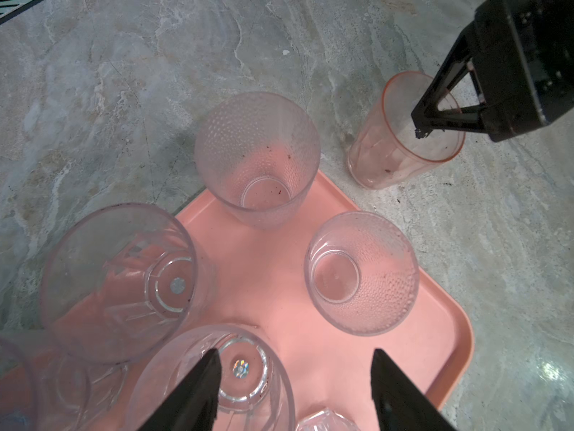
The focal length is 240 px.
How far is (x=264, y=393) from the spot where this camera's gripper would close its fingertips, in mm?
140

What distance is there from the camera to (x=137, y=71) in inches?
11.22

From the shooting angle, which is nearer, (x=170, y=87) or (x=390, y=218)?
(x=390, y=218)

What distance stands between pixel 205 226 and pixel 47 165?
0.173m

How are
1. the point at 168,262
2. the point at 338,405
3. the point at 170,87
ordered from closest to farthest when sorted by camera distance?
the point at 338,405
the point at 168,262
the point at 170,87

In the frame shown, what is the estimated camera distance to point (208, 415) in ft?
0.264

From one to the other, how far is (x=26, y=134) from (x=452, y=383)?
0.464m

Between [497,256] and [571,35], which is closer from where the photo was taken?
[571,35]

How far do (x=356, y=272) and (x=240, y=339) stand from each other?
0.391ft

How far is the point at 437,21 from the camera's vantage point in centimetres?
31.4

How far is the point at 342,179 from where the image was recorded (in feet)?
0.840

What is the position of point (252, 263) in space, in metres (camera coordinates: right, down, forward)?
(-0.032, 0.042, 0.229)

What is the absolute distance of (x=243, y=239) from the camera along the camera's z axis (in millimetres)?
235

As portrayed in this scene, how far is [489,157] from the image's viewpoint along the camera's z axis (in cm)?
26.5

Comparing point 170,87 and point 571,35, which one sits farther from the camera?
point 170,87

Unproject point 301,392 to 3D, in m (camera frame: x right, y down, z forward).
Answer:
(0.012, 0.141, 0.203)

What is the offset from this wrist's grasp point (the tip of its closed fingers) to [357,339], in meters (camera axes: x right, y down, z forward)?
(0.060, 0.053, 0.119)

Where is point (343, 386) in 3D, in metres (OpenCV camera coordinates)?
(0.049, 0.138, 0.204)

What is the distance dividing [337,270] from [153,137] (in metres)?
0.232

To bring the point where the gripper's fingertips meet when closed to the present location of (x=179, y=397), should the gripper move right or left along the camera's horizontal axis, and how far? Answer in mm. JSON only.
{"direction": "left", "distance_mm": 34}

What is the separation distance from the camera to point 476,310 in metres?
0.223

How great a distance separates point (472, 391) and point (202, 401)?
249 millimetres

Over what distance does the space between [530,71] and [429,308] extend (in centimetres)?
18.2

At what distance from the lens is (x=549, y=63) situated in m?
0.117

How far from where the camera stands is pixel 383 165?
209 mm

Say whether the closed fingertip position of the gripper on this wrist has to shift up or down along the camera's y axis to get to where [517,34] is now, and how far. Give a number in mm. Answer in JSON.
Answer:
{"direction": "up", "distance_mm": 137}

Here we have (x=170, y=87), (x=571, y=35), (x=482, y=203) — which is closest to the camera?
(x=571, y=35)
